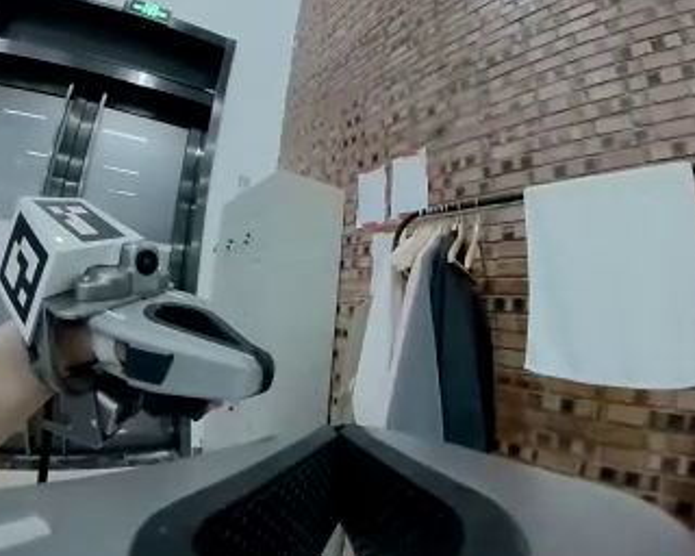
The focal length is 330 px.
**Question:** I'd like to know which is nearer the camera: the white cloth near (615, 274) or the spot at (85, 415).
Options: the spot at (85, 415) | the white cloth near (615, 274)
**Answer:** the spot at (85, 415)

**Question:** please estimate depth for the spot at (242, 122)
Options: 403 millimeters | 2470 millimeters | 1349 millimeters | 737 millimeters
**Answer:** 2470 millimeters

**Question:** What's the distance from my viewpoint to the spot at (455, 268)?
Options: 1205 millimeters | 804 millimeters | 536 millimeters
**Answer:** 804 millimeters

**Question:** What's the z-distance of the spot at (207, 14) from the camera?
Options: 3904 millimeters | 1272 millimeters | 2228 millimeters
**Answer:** 2228 millimeters

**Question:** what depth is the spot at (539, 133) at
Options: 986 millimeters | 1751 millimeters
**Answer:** 986 millimeters

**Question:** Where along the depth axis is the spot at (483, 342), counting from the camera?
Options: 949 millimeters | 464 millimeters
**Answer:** 949 millimeters

